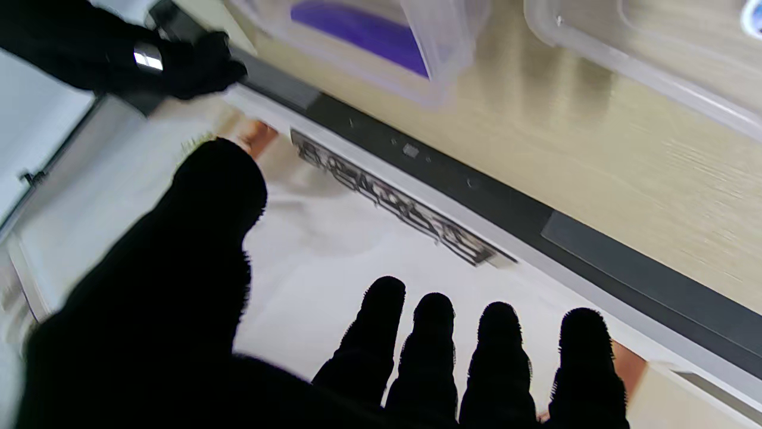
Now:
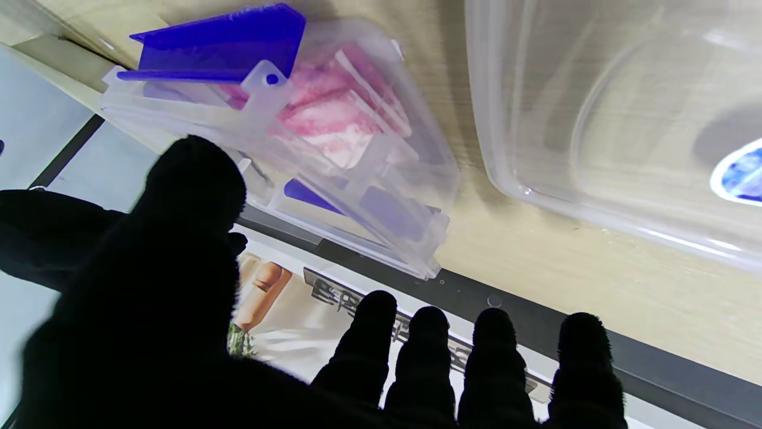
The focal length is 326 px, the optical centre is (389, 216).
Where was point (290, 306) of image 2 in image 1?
[275, 162]
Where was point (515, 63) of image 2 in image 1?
out of view
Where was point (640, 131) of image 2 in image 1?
out of view
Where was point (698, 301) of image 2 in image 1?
[663, 180]
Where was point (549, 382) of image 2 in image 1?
[504, 255]
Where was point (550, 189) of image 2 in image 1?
[582, 26]
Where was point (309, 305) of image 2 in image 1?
[295, 164]
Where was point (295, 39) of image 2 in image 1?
out of view
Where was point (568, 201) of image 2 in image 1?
[594, 43]
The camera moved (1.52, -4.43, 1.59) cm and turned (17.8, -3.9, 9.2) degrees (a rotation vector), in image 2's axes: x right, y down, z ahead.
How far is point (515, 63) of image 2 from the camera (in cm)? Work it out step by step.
In image 1: out of view, so can't triangulate
Estimated depth ≈ 10.9 cm
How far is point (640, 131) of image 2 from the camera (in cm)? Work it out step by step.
In image 1: out of view, so can't triangulate
Estimated depth ≈ 11.1 cm
